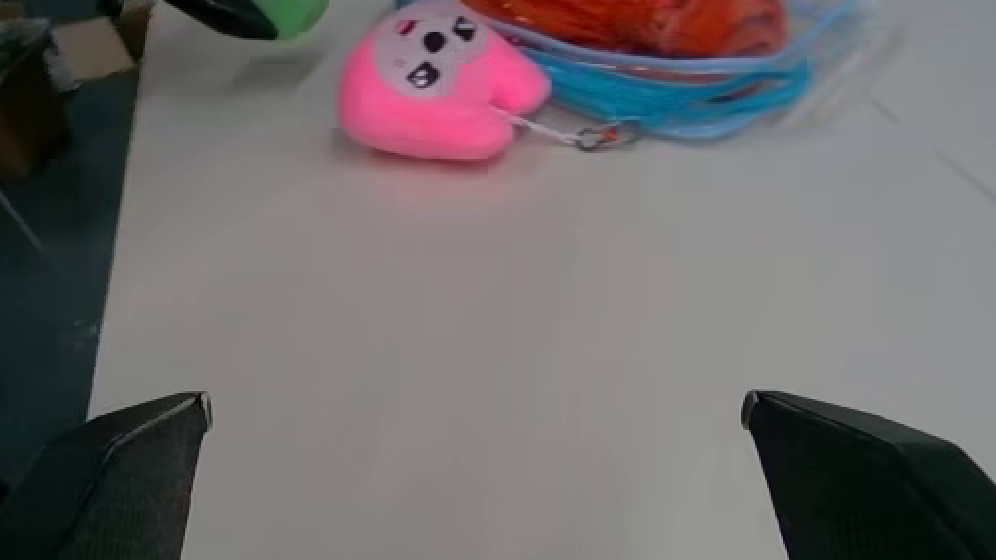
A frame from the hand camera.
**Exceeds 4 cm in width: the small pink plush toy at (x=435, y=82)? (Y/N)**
Y.

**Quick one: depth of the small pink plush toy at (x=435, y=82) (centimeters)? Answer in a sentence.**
Seen from the camera, the small pink plush toy at (x=435, y=82) lies at a depth of 36.9 cm.

